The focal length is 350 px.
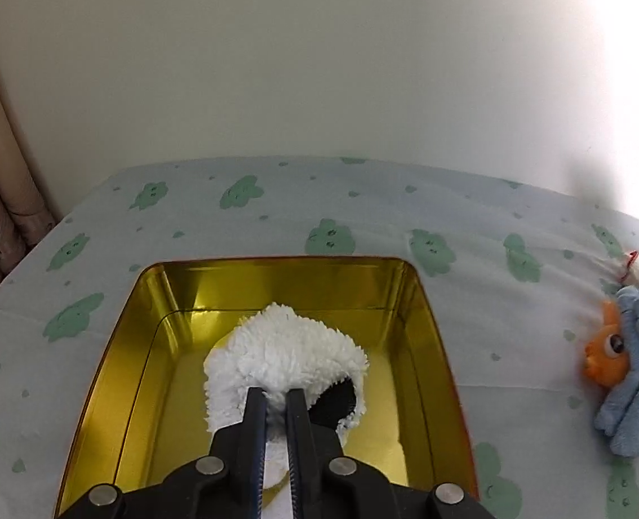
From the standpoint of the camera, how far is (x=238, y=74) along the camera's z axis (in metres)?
0.38

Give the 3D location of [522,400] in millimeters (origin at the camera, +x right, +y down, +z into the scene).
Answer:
(139, 86, 188)

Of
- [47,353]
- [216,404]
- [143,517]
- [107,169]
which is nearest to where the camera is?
[143,517]

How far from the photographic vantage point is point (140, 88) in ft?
1.32

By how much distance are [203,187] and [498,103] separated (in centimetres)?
37.4

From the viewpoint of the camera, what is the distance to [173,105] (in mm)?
417

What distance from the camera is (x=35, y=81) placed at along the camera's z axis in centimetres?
38.9

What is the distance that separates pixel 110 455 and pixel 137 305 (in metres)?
0.09

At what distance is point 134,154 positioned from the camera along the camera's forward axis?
1.567 feet

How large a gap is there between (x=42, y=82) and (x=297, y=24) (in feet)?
1.45

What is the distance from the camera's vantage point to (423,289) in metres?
0.19

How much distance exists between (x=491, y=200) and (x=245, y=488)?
394 mm

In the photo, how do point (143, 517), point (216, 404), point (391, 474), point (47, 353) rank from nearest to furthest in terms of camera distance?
1. point (143, 517)
2. point (216, 404)
3. point (391, 474)
4. point (47, 353)

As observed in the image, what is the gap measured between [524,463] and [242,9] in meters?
0.49

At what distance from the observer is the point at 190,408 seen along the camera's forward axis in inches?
7.30

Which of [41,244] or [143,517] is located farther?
[41,244]

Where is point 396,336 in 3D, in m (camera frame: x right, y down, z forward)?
(0.054, 0.052, 0.230)

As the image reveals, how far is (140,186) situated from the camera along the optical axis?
0.42 metres

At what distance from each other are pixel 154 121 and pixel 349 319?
0.41 m

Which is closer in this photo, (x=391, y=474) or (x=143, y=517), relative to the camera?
(x=143, y=517)

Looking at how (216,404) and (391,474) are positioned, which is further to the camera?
(391,474)

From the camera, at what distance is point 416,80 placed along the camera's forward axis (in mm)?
354

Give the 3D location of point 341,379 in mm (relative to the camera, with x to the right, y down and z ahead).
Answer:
(9, 47, 131)
